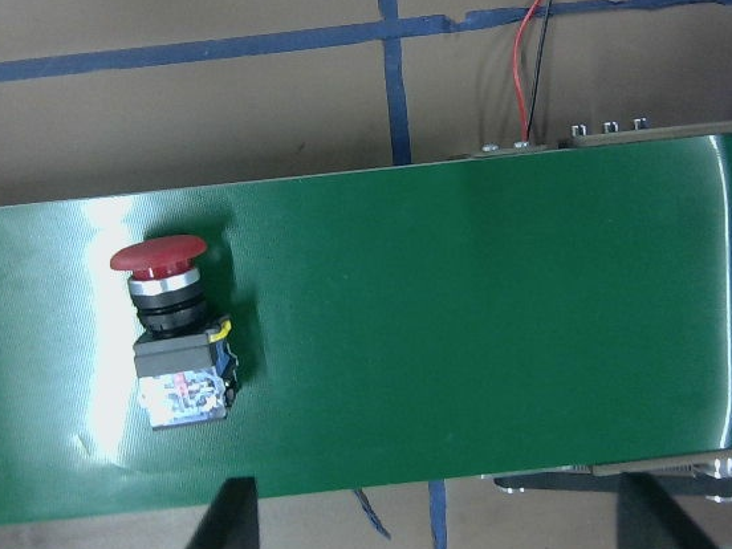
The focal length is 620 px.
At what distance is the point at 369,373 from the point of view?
0.29 meters

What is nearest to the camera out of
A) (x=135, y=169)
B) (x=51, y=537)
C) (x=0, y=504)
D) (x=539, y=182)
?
(x=539, y=182)

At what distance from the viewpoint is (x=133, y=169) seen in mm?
345

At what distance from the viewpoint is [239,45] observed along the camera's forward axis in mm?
334

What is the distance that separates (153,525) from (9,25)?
0.970 ft

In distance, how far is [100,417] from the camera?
0.29 m

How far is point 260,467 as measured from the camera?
0.30m

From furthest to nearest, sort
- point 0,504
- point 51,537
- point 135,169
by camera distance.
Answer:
point 51,537 > point 135,169 > point 0,504

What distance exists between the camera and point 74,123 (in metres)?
0.34

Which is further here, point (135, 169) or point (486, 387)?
point (135, 169)

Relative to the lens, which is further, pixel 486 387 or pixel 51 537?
pixel 51 537

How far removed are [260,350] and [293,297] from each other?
0.097ft

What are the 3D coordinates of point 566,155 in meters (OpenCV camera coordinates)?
(0.090, -0.053, 0.272)

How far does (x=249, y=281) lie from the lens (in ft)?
0.93

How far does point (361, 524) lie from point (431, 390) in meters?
0.14

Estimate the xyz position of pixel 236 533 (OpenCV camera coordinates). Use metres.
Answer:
(-0.027, 0.053, 0.129)

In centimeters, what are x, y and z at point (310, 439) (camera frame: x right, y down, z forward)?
(-2.6, 7.8, 29.4)

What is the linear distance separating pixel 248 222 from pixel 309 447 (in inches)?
4.32

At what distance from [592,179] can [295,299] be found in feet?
0.48

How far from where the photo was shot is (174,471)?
0.30 m

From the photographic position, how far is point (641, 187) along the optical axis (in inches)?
10.81

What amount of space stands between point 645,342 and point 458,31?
0.19m

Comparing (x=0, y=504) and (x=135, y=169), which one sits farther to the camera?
(x=135, y=169)
